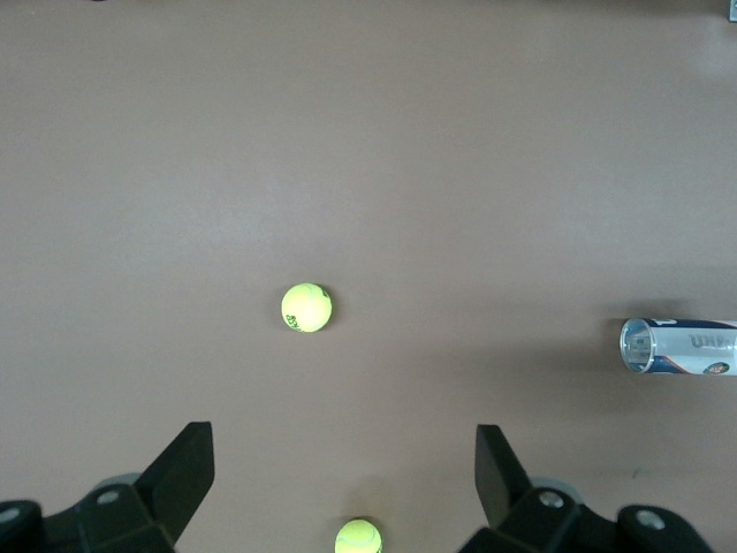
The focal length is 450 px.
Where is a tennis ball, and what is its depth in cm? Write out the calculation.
Position in the image: (305, 304)
Endpoints: (282, 307), (331, 307)
Size in the image = 331 - 282 = 49 px
Real size ≈ 6.4 cm
Distance = focal length * real size / size in the image = 450 * 6.4 / 49 = 58.8 cm
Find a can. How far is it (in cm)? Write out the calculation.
Position in the image: (671, 346)
Endpoints: (677, 373), (679, 319)
Size in the image = sqrt((679 - 677)^2 + (373 - 319)^2) = 54 px
Real size ≈ 7.2 cm
Distance = focal length * real size / size in the image = 450 * 7.2 / 54 = 60.0 cm
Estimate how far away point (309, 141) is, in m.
0.634
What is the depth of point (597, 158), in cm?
62.7
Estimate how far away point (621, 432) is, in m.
0.656
